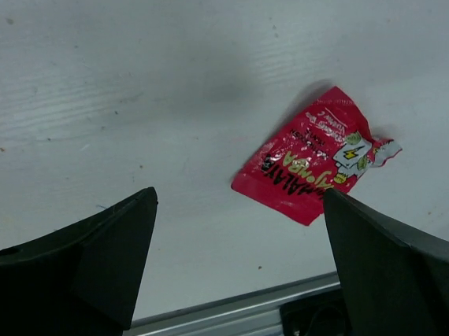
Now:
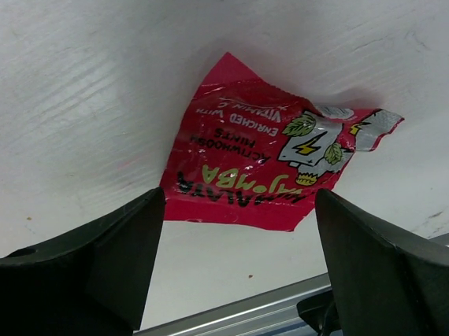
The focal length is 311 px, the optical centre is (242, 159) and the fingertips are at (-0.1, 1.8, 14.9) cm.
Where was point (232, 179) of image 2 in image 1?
[299, 166]
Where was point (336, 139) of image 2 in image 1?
[367, 153]
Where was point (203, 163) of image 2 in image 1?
[289, 150]
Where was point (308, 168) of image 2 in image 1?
[344, 169]
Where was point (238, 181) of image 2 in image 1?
[302, 169]
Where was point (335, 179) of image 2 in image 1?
[353, 183]
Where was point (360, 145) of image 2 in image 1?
[376, 161]
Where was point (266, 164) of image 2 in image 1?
[323, 160]
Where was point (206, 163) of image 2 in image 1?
[291, 150]
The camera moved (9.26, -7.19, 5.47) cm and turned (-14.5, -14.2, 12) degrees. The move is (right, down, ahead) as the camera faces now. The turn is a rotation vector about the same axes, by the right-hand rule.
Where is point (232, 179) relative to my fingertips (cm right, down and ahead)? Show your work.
In image 1: (299, 166)
Lens distortion: small
Without the rotation = (299, 166) rotated by (14.5, 14.2, -12) degrees = (379, 61)
Shift in x = 379 - 232 = 147 px
Pixels from centre = 379 - 242 = 137 px
Depth = (focal length * move right - pixels from centre * move ahead) / shift = (311 * 9.26 - 137 * 5.47) / 147 = (2879.86 - 749.39) / 147 = 2130.47 / 147 = 14.5 cm
Right of the camera = (x - centre x) * depth / focal length = (232 - 242) * 14.5 / 311 = -0.5 cm
Down from the camera = (y - centre y) * depth / focal length = (179 - 159) * 14.5 / 311 = 0.9 cm
From the fingertips = (right, down, depth) - fingertips = (-0.5, 0.9, 14.5) - (-0.1, 1.8, 14.9) = (-0.4, -0.9, -0.4) cm
Between the fingers? yes
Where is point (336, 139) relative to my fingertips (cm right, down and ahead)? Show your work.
In image 1: (367, 153)
Lens distortion: small
Without the rotation = (367, 153) rotated by (14.5, 14.2, -12) degrees = (464, 24)
Shift in x = 464 - 336 = 128 px
Pixels from centre = 464 - 242 = 222 px
Depth = (focal length * move right - pixels from centre * move ahead) / shift = (311 * 9.26 - 222 * 5.47) / 128 = (2879.86 - 1214.34) / 128 = 1665.52 / 128 = 13.0 cm
Right of the camera = (x - centre x) * depth / focal length = (336 - 242) * 13.0 / 311 = 3.9 cm
Down from the camera = (y - centre y) * depth / focal length = (139 - 159) * 13.0 / 311 = -0.8 cm
From the fingertips = (right, down, depth) - fingertips = (3.9, -0.8, 13.0) - (-0.1, 1.8, 14.9) = (4.0, -2.6, -1.9) cm
Between the fingers? no
